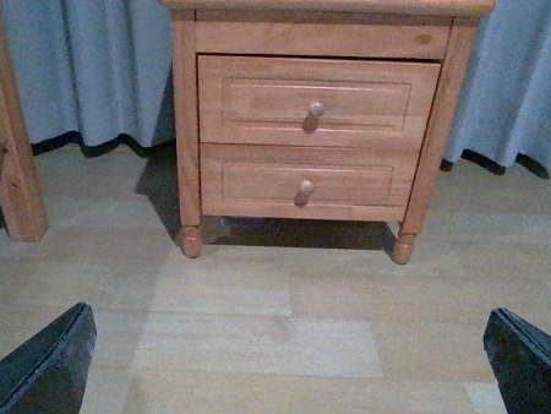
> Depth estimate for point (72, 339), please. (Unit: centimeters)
8.6
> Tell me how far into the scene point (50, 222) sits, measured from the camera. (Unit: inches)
39.7
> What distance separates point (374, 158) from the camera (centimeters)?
82.5
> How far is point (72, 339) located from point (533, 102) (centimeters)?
133.2
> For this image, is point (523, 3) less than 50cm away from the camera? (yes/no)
no
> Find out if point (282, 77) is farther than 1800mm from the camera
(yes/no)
no
